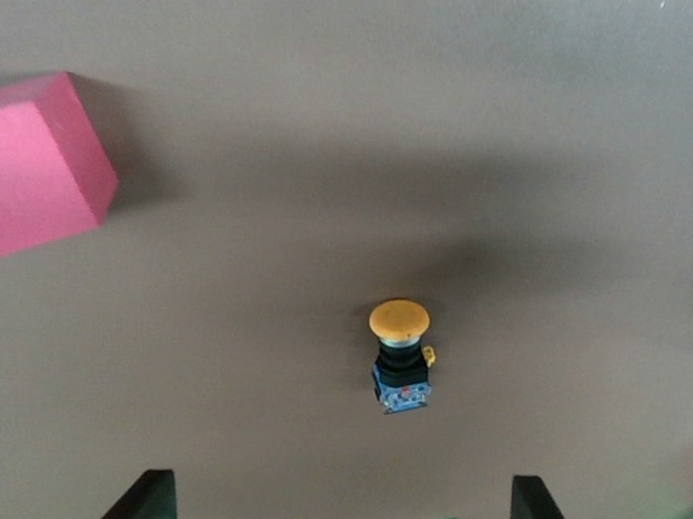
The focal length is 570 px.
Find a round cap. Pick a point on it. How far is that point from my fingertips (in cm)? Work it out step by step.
Where the fingertips would meet: pixel (344, 505), depth ≈ 16.4 cm
Round cap: pixel (399, 321), depth ≈ 36.7 cm
Forward = object depth - fingertip depth = 36.7 - 16.4 = 20.3 cm
Right of the fingertips ≈ 2.3 cm
Down from the fingertips ≈ -4.2 cm
Total distance = sqrt(forward^2 + right^2 + down^2) = sqrt(20.3^2 + 2.3^2 + (-4.2)^2) = 20.9 cm
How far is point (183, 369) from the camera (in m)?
0.378
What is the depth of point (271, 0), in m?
0.278
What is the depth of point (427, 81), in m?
0.315
